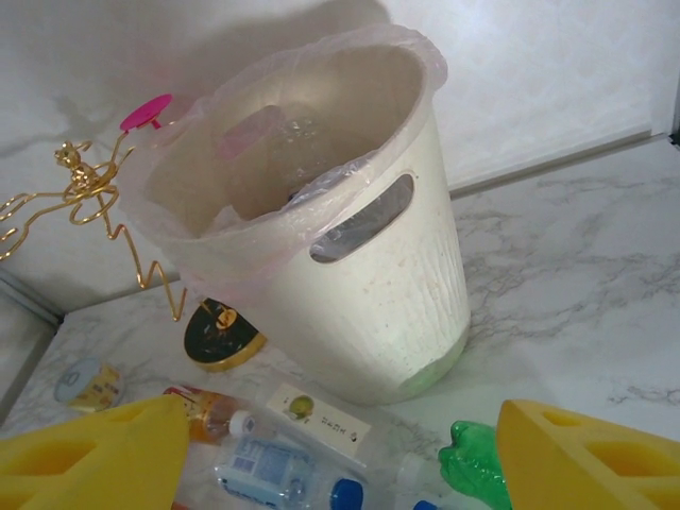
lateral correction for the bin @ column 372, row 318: Right
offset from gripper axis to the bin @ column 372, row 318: Right 0.9 inches and down 4.6 inches
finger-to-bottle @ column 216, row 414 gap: 17.6 inches
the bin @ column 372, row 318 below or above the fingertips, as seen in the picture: Above
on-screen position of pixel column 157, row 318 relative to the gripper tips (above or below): Above
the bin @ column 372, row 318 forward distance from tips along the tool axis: 8.8 inches
